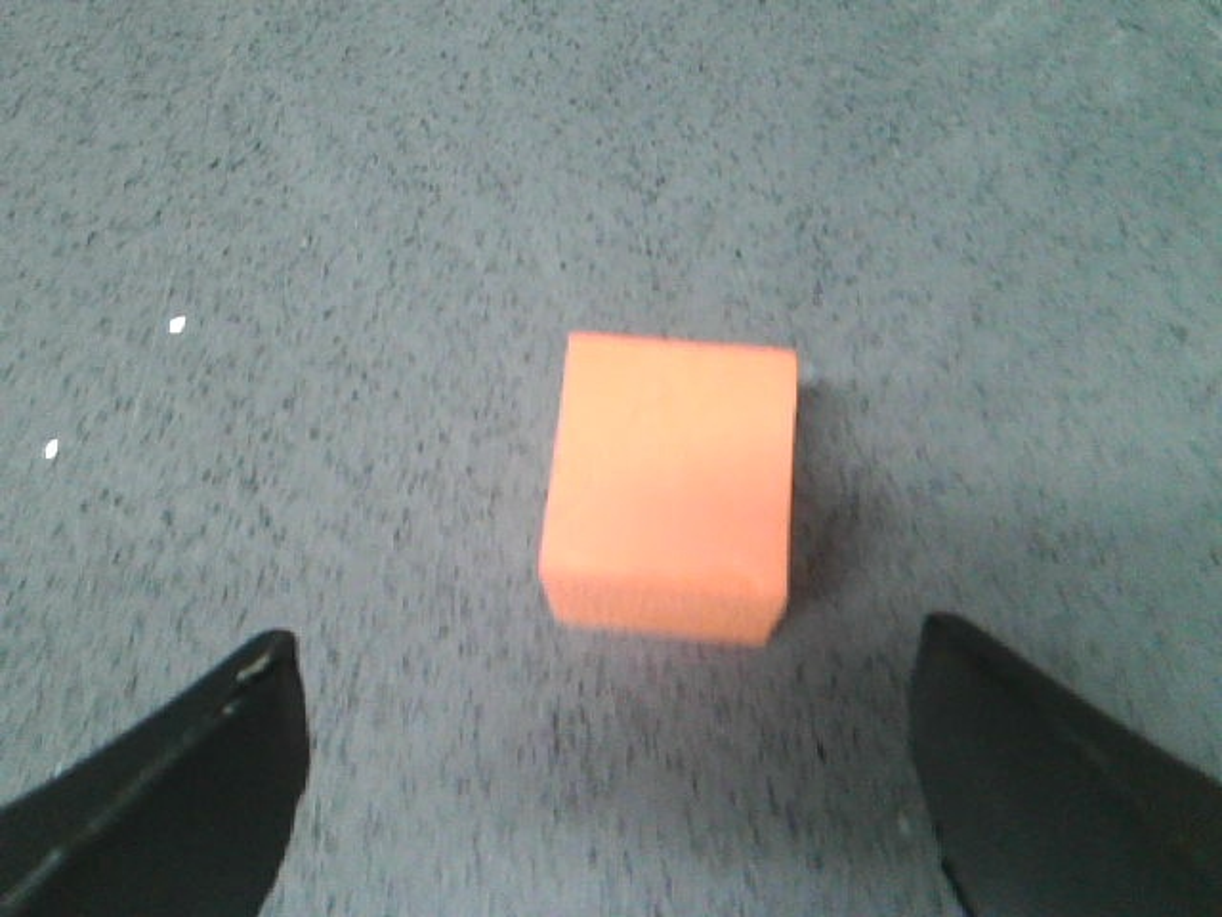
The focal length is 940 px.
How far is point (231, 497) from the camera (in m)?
0.294
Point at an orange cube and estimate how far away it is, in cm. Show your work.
Location: (673, 463)
Edge pixels: (552, 477), (792, 498)
Span in the image = √((792 − 552)² + (498 − 477)²) = 241 px
True span ≈ 5.8 cm
Depth = focal length × true span / span in the image = 940 × 5.8 / 241 = 22.6 cm
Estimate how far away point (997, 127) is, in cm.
33.9
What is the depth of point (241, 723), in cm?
9.4
